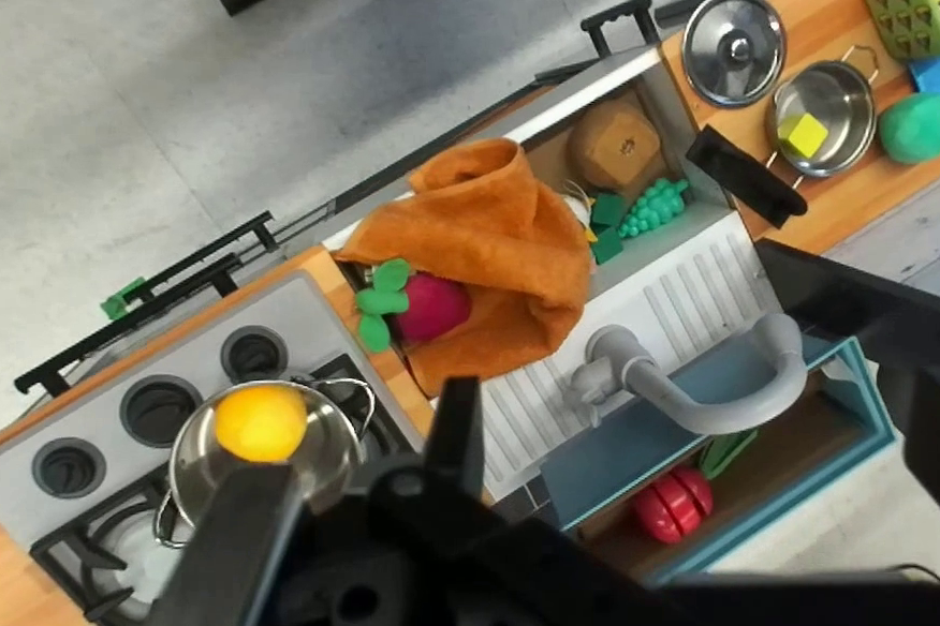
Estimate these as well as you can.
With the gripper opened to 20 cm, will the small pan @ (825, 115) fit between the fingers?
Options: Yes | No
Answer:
Yes
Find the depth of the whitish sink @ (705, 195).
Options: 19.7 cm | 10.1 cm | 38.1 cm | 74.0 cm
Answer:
74.0 cm
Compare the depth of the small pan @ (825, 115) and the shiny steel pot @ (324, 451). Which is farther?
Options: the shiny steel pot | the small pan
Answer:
the small pan
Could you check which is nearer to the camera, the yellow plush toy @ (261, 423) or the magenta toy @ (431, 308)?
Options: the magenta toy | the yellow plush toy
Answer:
the yellow plush toy
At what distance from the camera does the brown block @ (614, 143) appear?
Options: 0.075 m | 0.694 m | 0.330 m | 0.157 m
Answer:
0.694 m
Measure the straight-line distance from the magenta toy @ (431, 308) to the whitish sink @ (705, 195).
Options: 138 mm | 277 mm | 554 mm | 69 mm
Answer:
277 mm
